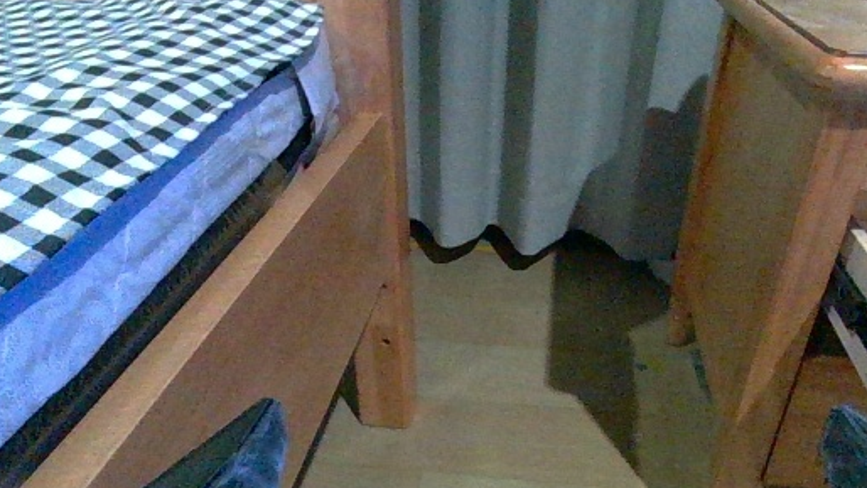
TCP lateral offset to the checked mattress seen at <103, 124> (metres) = left: 0.185
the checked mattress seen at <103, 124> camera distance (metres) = 0.305
